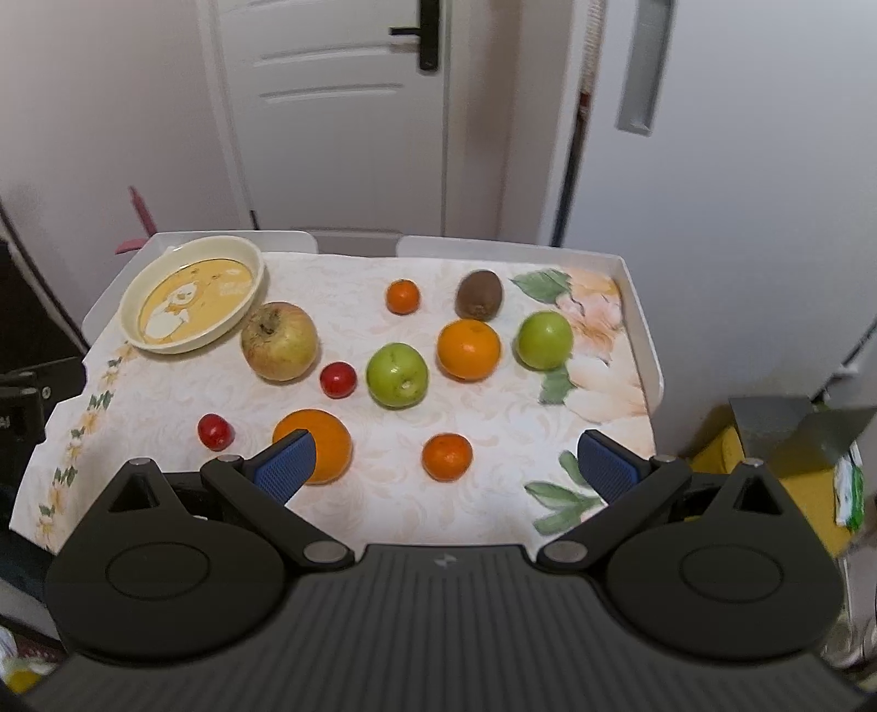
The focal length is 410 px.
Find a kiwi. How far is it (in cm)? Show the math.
Location: (479, 295)
Edge pixels: (457, 291), (503, 299)
Size in the image = sqrt((503 - 457)**2 + (299 - 291)**2) = 47 px
Actual size ~ 4.8 cm
Distance = focal length * actual size / size in the image = 410 * 4.8 / 47 = 41.9 cm
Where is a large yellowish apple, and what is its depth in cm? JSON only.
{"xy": [279, 339], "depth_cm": 32.7}
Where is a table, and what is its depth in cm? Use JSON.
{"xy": [493, 520], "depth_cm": 28.3}
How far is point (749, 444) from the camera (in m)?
0.65
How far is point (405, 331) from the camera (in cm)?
41.3
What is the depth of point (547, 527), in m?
0.28
